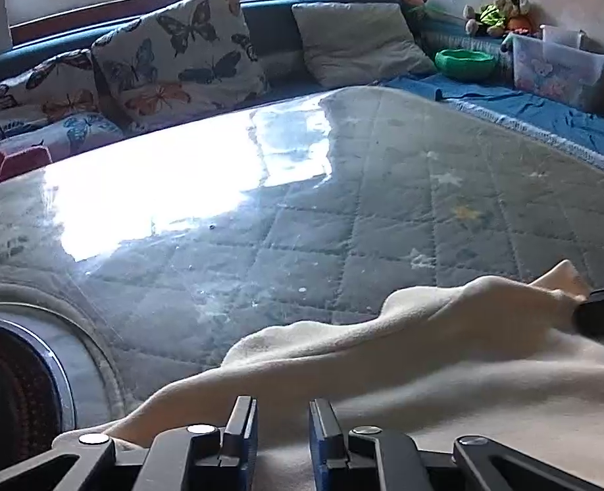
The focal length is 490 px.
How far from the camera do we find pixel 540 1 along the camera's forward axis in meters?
1.805

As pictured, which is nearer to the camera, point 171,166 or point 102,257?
point 102,257

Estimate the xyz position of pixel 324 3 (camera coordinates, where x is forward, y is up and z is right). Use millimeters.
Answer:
(1957, 1062, 107)

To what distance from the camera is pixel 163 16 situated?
5.179 feet

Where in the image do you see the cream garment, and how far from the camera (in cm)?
(509, 400), 17.6 cm

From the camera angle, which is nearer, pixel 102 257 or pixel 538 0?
pixel 102 257

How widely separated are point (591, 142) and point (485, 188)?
1.283 meters

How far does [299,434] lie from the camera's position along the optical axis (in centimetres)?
16.7

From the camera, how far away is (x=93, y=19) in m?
1.830

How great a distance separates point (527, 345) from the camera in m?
0.202

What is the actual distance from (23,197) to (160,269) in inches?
8.31

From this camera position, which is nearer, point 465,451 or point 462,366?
point 465,451

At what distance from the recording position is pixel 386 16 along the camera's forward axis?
2.050 meters

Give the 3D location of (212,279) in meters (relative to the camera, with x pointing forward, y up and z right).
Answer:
(0.273, -0.019, -0.051)

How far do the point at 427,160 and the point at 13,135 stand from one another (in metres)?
1.387

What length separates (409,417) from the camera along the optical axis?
174 millimetres

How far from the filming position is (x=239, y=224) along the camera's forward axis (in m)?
0.328

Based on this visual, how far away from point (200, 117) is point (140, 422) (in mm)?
1598
